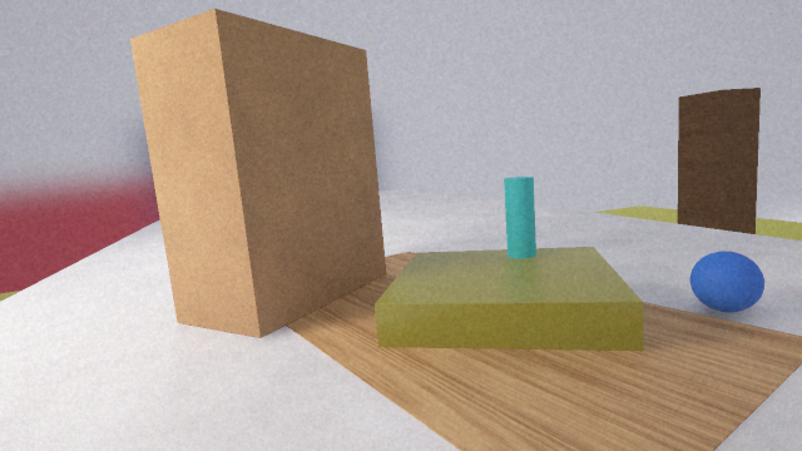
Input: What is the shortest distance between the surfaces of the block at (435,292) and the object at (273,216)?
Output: 2 inches
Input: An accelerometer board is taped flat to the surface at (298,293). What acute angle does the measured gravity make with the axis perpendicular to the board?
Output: 90 degrees
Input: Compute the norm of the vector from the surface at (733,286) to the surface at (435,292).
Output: 7 inches
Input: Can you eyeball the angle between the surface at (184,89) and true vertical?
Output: 0 degrees
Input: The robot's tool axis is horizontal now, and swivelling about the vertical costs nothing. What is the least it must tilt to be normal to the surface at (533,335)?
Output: 0 degrees
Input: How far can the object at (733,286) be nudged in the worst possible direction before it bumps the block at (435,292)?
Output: 2 inches
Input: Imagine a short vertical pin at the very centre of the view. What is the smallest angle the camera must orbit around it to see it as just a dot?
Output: 81 degrees
